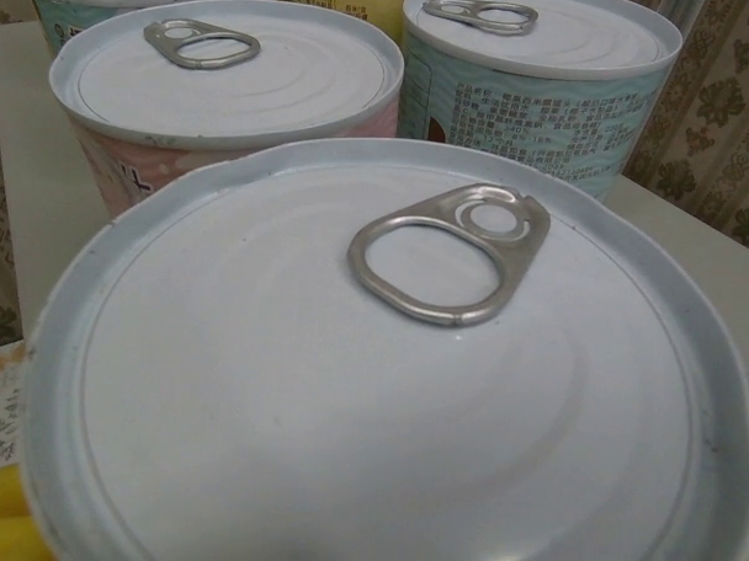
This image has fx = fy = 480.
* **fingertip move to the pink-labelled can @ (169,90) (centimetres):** 4.0 left, 6.2 up, 3.2 forward
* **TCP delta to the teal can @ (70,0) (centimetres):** 8.5 left, 8.1 up, 8.4 forward
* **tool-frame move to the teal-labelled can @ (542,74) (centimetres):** 3.9 right, 6.4 up, 4.8 forward
